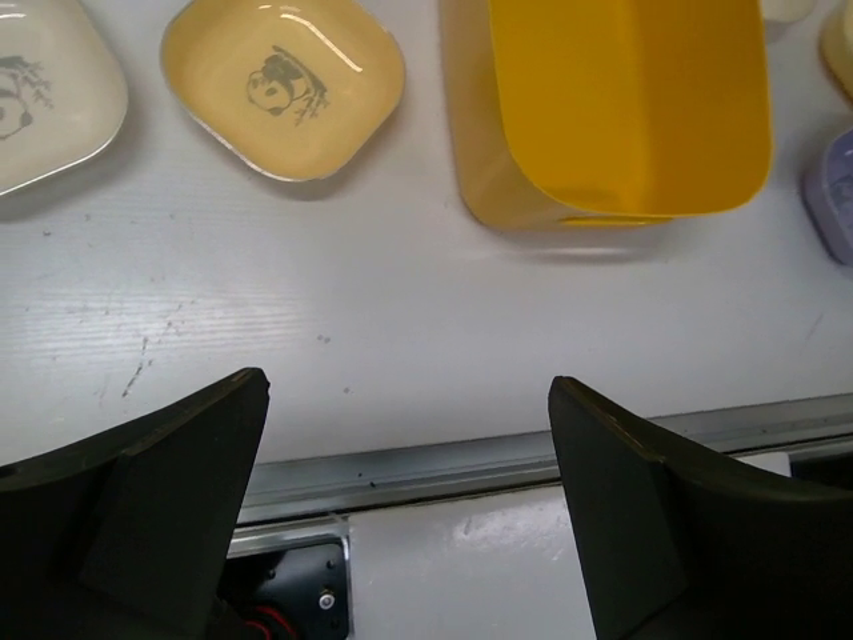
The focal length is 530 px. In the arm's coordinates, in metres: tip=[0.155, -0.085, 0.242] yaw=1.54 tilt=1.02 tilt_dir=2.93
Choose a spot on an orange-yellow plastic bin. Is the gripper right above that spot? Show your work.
Orange-yellow plastic bin: pixel (603, 112)
Going straight down, the gripper lands at: (322, 382)
Offset right in the picture ≈ 0.234 m
Offset up in the picture ≈ 0.237 m
Picture right, in the arm's axes = (cos(yaw), sin(yaw)) = (cos(1.54), sin(1.54)) = (0.031, 1.000)
Picture up, in the arm's axes = (-sin(yaw), cos(yaw)) = (-1.000, 0.031)
Move = offset right * picture right + offset up * picture up = 0.234 * (0.031, 1.000) + 0.237 * (-1.000, 0.031) = (-0.230, 0.241) m
Goal = tip + move = (0.155, -0.085) + (-0.230, 0.241) = (-0.075, 0.156) m
Length of the move = sqrt((-0.230)^2 + 0.241^2) = 0.333 m
Lined up (within 0.02 m)? 0.333 >= 0.02, so no
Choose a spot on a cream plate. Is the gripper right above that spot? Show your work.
Cream plate: pixel (63, 90)
Going straight down, the gripper lands at: (322, 382)
Offset right in the picture ≈ -0.176 m
Offset up in the picture ≈ 0.191 m
Picture right, in the arm's axes = (cos(yaw), sin(yaw)) = (cos(1.54), sin(1.54)) = (0.031, 1.000)
Picture up, in the arm's axes = (-sin(yaw), cos(yaw)) = (-1.000, 0.031)
Move = offset right * picture right + offset up * picture up = -0.176 * (0.031, 1.000) + 0.191 * (-1.000, 0.031) = (-0.196, -0.170) m
Goal = tip + move = (0.155, -0.085) + (-0.196, -0.170) = (-0.041, -0.255) m
Length of the move = sqrt((-0.196)^2 + (-0.170)^2) = 0.259 m
Lined up (within 0.02 m)? 0.259 >= 0.02, so no
